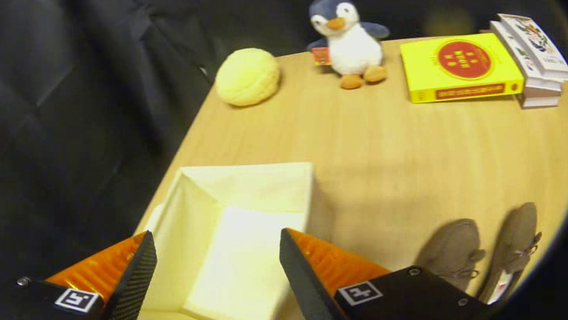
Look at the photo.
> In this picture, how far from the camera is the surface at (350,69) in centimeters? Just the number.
54.5
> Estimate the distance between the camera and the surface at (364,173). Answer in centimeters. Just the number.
44.9
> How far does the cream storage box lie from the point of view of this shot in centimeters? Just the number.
44.8
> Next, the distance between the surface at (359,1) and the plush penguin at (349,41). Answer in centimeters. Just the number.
25.8
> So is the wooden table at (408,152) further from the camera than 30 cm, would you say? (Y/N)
Y
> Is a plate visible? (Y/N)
N
